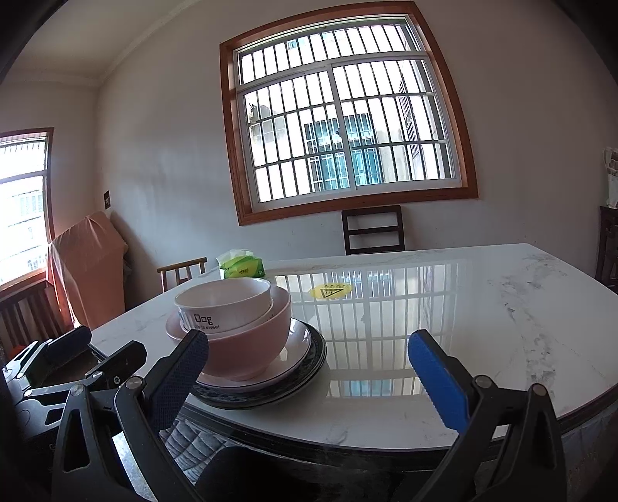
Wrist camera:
* **dist point (471, 213) to point (131, 121) (cm):** 299.7
* **far object point (470, 363) vs point (131, 121):** point (131, 121)
* **z offset point (219, 117) from point (471, 213) (cm):** 23.4
* **distance camera to point (298, 401) (cm):** 23.6
* **point (447, 322) observed depth (cm):** 32.6
* **measured distance point (219, 117) to point (470, 363) (cm):** 182.0
* **point-to-point distance point (415, 207)–point (447, 322) (cm):** 106.1
* **point (415, 207) observed depth (cm):** 122.7
